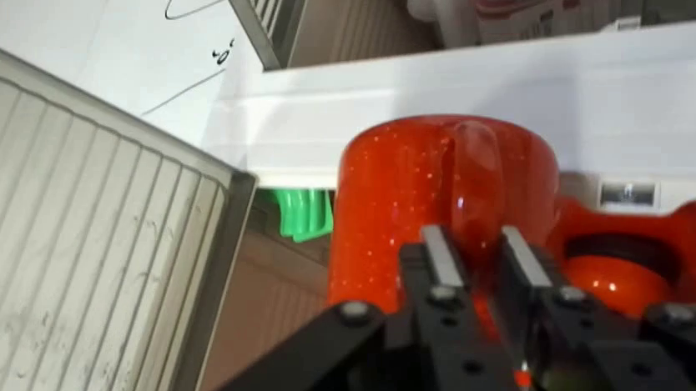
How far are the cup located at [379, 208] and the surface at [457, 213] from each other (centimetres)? 2.5 centimetres.
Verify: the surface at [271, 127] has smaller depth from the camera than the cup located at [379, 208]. No.
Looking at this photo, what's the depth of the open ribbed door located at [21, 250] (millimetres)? 260 millimetres.
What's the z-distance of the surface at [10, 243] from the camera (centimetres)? 25.8 centimetres.
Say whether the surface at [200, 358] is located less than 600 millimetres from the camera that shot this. Yes.
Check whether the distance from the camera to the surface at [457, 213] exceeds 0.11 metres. Yes.
